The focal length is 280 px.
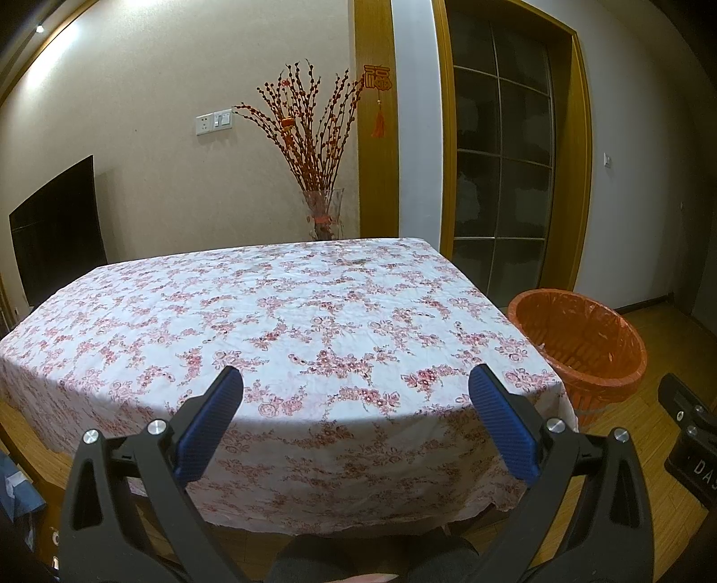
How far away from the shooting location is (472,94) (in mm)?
1150

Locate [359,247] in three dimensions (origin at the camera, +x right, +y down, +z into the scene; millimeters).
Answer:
(7, -117, 695)

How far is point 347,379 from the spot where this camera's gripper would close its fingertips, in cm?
15.0

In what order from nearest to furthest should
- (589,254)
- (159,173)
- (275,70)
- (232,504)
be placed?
(232,504), (275,70), (159,173), (589,254)

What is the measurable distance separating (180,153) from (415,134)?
3.324ft

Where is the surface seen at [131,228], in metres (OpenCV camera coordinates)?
(-1.109, -0.321, 0.994)

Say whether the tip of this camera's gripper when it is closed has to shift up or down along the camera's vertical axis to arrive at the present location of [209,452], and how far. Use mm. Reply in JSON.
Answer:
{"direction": "down", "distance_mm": 21}

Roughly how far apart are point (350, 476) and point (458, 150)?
60.63 inches

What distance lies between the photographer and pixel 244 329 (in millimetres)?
355

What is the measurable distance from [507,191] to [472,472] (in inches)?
63.59

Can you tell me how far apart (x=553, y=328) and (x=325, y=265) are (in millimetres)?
514

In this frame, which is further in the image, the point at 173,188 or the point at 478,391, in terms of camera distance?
the point at 173,188

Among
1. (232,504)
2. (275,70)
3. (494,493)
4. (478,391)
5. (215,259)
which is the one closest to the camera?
(478,391)

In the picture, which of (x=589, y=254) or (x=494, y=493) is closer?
(x=494, y=493)

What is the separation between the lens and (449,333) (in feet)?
1.118

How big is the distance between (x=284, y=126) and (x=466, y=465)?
675 mm

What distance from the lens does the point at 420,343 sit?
32.5cm

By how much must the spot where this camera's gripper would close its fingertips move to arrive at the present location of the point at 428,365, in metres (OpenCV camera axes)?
(0.079, 0.043, 0.157)

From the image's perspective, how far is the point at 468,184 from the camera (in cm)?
138.8

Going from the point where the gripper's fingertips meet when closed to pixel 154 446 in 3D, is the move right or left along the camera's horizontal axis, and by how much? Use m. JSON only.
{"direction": "left", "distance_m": 0.058}

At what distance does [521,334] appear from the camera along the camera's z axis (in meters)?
0.326

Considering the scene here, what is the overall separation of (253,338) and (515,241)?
1.747m

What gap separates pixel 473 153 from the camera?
4.292ft

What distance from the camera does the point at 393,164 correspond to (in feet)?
3.364

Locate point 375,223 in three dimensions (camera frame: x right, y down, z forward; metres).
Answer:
(0.077, -0.296, 1.131)

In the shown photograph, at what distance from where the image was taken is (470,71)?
1078 millimetres

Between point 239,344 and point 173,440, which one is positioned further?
point 239,344
